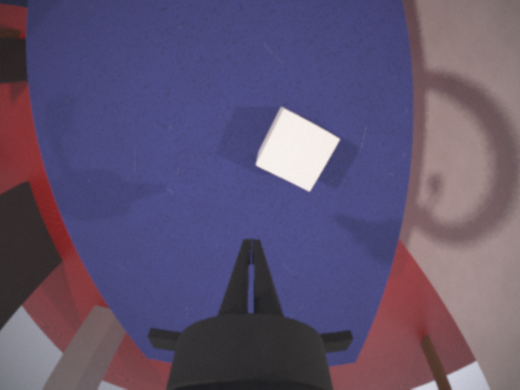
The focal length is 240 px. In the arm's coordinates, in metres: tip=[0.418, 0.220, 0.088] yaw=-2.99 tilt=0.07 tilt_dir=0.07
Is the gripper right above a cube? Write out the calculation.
Cube: pixel (296, 148)
Where the gripper would land: (259, 179)
Error right in the image ≈ 0.034 m
Error up in the image ≈ 0.050 m
Image right, in the arm's axes = (cos(yaw), sin(yaw)) = (cos(-2.99), sin(-2.99)) = (-0.989, -0.151)
Image up, in the arm's axes = (-sin(yaw), cos(yaw)) = (0.151, -0.989)
Move = error right * image right + error up * image up = 0.034 * (-0.989, -0.151) + 0.050 * (0.151, -0.989) = (-0.026, -0.055) m
New position = tip + move = (0.418, 0.220) + (-0.026, -0.055) = (0.392, 0.165) m
Distance to move = sqrt((-0.026)^2 + (-0.055)^2) = 0.061 m
Lined up (within 0.02 m)? 0.061 >= 0.02, so no
